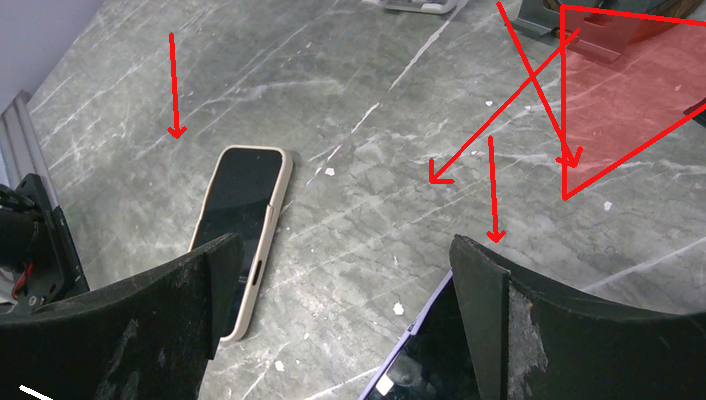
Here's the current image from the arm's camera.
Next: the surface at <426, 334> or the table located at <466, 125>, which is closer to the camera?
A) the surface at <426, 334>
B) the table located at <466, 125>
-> A
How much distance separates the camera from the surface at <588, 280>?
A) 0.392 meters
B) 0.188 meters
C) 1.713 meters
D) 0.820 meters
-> B
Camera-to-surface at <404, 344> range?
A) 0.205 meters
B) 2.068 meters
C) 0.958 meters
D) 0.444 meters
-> A
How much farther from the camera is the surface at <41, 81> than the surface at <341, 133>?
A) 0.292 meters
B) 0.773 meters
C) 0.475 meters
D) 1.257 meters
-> A
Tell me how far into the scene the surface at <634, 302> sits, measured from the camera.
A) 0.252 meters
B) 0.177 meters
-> B
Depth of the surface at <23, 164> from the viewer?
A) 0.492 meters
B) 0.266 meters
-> A
